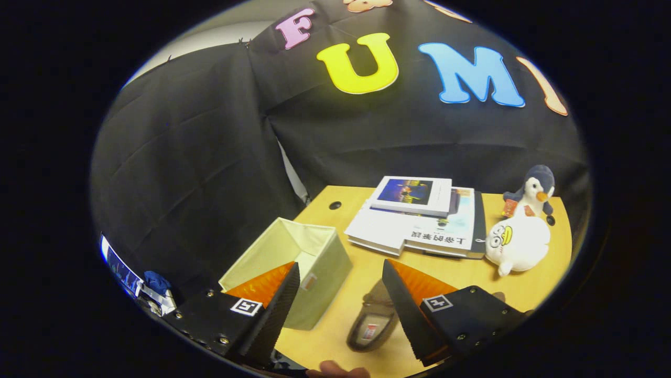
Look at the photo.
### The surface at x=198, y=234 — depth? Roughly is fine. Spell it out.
sixty-four centimetres

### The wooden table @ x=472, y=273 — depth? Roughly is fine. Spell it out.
twenty-eight centimetres

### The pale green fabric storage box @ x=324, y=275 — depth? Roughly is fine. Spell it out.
thirty-one centimetres

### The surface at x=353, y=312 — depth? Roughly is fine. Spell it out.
thirty-one centimetres

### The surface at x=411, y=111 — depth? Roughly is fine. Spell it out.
fifty-two centimetres

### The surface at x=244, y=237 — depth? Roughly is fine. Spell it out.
eighty-seven centimetres

